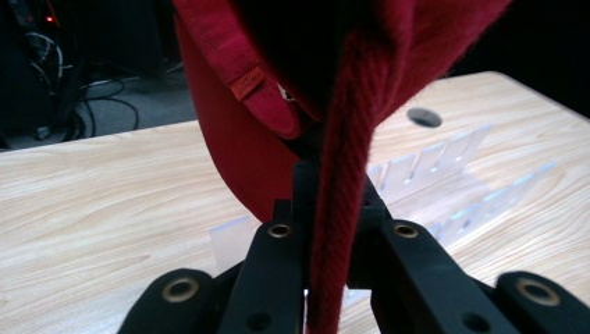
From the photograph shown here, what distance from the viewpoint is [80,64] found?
1.444 m

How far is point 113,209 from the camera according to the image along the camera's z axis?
0.273 meters

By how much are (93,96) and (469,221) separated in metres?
1.745

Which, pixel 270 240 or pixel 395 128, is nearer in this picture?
pixel 270 240

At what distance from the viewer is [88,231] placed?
255 mm

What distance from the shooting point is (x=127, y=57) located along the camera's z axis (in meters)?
1.429

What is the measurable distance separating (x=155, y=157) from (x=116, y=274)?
0.134 metres

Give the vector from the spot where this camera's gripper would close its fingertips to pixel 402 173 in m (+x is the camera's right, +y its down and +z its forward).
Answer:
(0.088, -0.001, 0.161)

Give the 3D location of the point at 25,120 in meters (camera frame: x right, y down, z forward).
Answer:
(-1.060, -0.190, 1.167)

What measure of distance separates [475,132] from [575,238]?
140 millimetres

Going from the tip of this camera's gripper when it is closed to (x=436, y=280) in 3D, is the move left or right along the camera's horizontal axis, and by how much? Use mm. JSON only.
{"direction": "right", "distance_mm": 17}

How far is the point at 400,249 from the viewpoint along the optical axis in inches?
2.64

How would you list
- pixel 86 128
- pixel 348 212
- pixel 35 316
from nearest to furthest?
pixel 348 212, pixel 35 316, pixel 86 128

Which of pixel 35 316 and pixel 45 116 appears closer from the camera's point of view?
pixel 35 316

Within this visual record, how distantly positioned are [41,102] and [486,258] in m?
1.507

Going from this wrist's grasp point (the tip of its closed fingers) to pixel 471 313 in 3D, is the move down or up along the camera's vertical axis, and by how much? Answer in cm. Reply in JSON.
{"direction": "down", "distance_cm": 1.8}

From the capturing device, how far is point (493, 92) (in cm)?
49.8

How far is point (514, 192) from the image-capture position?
262 millimetres

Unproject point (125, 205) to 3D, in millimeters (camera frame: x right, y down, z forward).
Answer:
(-158, 34, 278)

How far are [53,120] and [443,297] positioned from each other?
1.570 meters

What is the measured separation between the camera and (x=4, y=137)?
1163 millimetres

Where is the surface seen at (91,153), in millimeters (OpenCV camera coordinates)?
(-222, -16, 322)

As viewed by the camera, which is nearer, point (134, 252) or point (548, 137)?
point (134, 252)

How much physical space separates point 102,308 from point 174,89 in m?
1.564

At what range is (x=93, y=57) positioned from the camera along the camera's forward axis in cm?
150.2

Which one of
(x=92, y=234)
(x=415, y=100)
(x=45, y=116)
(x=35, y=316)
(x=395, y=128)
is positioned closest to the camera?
(x=35, y=316)

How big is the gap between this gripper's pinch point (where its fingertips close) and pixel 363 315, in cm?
15.9
